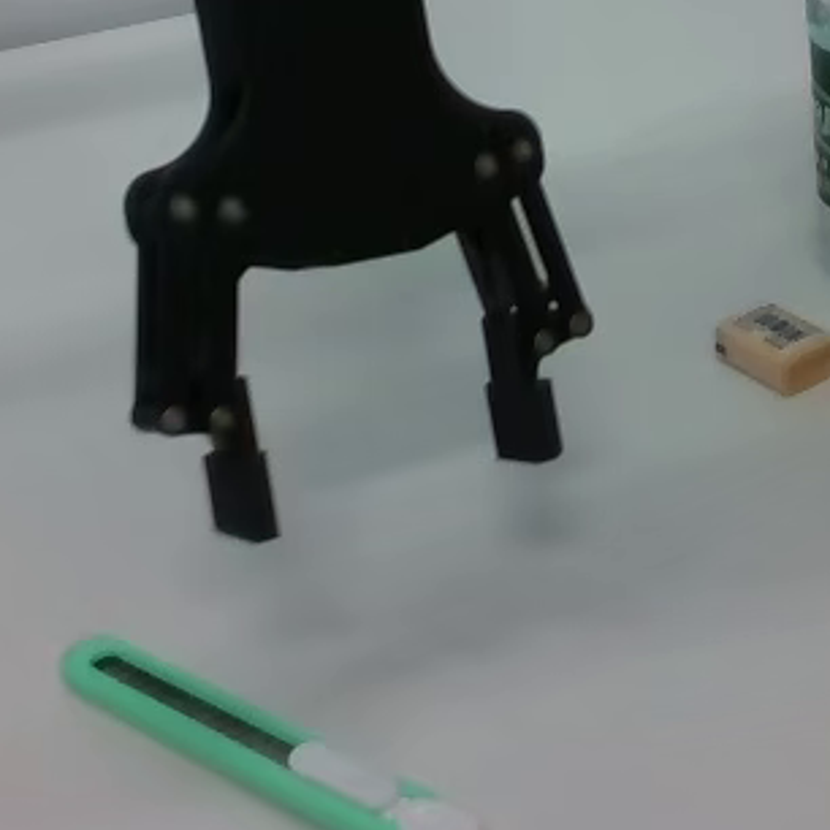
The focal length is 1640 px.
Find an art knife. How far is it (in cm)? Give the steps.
Location: (264, 730)
Edges: (254, 794), (289, 723)
Span in the image = √((289 - 254)² + (794 - 723)²) = 79 px
True span ≈ 1.7 cm
Depth = focal length · true span / span in the image = 1640 · 1.7 / 79 = 35.3 cm
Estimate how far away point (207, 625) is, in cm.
41.3
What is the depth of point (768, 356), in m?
0.47
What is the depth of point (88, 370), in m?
0.54
